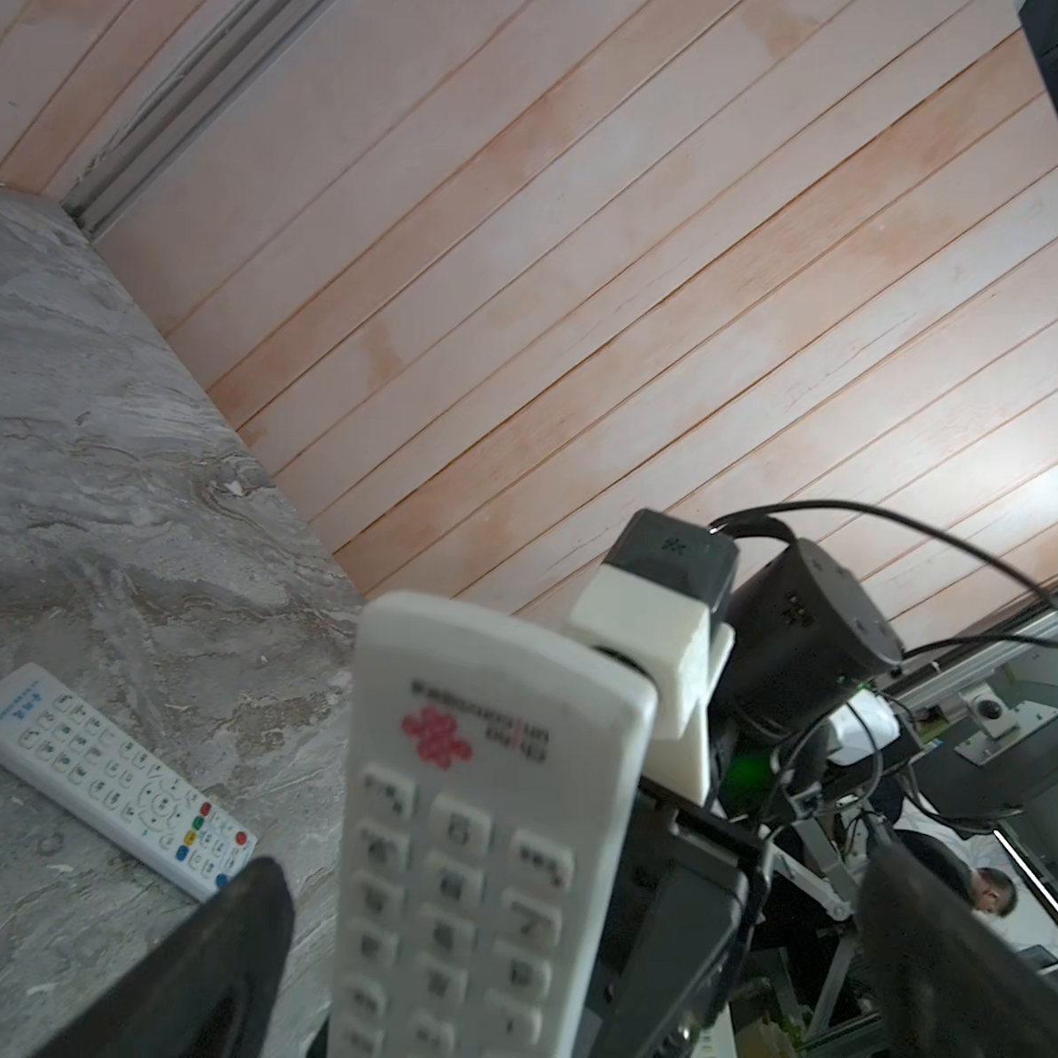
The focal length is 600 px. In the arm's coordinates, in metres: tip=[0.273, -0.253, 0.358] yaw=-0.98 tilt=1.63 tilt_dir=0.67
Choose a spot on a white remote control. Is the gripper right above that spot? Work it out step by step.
White remote control: pixel (34, 725)
Where the gripper would land: (547, 900)
Error right in the image ≈ -0.078 m
Error up in the image ≈ 0.218 m
Image right, in the arm's axes = (cos(yaw), sin(yaw)) = (cos(-0.98), sin(-0.98)) = (0.557, -0.830)
Image up, in the arm's axes = (-sin(yaw), cos(yaw)) = (0.830, 0.557)
Move = error right × image right + error up × image up = -0.078 × (0.557, -0.830) + 0.218 × (0.830, 0.557) = (0.137, 0.186) m
New position = tip + move = (0.273, -0.253) + (0.137, 0.186) = (0.410, -0.067) m
Distance to move = √(0.137² + 0.186²) = 0.231 m
Lined up (within 0.02 m)? 0.231 ≥ 0.02, so no
